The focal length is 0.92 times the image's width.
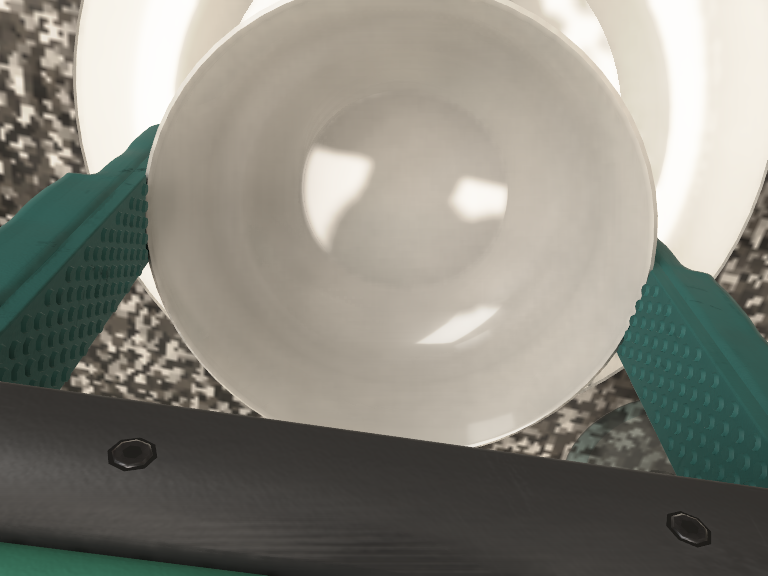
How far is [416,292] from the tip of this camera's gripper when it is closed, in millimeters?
30

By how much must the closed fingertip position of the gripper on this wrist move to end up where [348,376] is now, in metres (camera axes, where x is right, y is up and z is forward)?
(-0.013, -0.052, 0.003)

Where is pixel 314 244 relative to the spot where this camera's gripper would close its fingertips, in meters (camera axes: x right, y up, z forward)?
(-0.023, -0.012, 0.007)

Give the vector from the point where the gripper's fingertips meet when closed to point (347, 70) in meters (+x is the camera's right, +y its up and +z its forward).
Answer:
(-0.012, 0.032, -0.020)

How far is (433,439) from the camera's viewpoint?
193 millimetres

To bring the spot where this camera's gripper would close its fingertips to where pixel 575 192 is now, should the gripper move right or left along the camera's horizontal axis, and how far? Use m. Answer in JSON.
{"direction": "right", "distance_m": 0.049}

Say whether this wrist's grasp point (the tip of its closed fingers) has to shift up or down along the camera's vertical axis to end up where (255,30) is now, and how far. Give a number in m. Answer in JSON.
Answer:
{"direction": "up", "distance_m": 0.029}

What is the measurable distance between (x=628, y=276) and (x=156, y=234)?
11.4 centimetres

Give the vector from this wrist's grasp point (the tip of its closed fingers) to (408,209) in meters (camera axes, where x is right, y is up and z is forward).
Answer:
(0.005, -0.003, 0.000)

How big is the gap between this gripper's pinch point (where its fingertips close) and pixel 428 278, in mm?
27

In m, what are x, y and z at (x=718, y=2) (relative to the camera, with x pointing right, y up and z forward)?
(0.112, 0.096, 0.238)

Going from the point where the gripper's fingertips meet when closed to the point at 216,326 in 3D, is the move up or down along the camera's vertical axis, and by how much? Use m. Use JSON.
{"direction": "down", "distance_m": 0.036}

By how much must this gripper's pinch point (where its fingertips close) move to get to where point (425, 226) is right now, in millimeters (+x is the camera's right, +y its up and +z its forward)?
(10, -7, 2)

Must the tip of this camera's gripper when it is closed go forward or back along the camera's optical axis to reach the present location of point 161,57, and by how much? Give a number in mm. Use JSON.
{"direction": "forward", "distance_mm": 55}

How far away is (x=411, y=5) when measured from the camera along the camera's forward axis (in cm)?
15.9

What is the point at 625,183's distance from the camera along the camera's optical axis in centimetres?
16.4

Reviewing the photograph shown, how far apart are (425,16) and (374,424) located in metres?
0.108

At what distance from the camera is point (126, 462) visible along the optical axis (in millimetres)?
70

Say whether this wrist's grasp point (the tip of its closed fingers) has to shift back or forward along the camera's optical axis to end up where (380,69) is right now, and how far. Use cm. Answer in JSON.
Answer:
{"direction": "back", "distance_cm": 2.0}

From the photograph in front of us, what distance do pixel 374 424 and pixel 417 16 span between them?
0.354 ft
